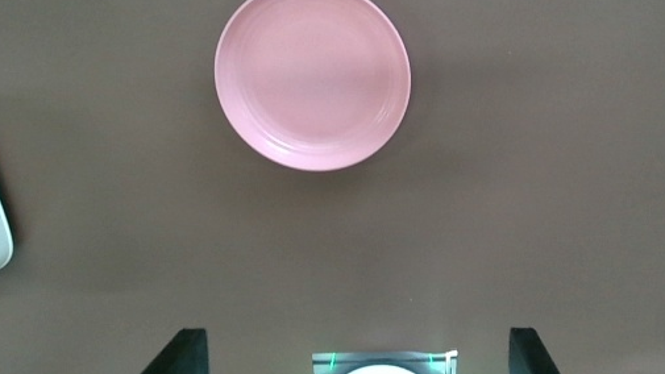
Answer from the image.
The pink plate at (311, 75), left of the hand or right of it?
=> Left!
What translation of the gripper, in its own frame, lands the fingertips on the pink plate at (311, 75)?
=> Left 7.6 centimeters / up 10.4 centimeters / forward 38.4 centimeters
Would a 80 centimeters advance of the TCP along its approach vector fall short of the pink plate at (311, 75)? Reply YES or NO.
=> NO
